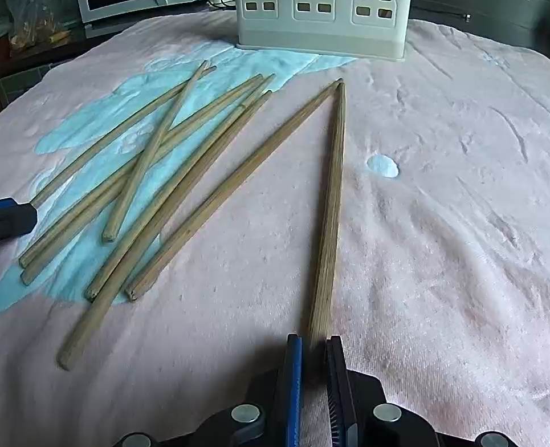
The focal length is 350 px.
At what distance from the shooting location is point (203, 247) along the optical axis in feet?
0.54

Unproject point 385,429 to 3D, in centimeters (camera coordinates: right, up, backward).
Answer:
(2.3, -4.4, -6.4)

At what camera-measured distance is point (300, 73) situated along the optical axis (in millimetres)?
304

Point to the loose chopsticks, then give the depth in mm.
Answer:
[164, 201], 187 mm

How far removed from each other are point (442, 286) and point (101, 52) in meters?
0.57

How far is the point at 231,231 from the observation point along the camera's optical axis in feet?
0.56

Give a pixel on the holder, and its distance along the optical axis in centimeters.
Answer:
(324, 5), 31.1 centimeters

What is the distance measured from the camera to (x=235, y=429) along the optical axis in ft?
0.22

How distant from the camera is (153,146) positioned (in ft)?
0.72

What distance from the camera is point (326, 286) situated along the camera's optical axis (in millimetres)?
141

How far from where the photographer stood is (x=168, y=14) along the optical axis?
74.5cm

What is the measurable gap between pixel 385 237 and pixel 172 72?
0.29 metres

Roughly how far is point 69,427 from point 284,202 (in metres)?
0.15

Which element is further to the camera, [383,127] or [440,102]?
[440,102]

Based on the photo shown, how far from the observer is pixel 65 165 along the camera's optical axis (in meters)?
0.23

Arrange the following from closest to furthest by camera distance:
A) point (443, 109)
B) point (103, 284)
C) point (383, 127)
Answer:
point (103, 284) < point (383, 127) < point (443, 109)

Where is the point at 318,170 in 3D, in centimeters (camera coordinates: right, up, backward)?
(2.5, 3.0, -19.8)

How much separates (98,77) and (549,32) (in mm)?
1200

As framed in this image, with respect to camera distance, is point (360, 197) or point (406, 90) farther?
point (406, 90)
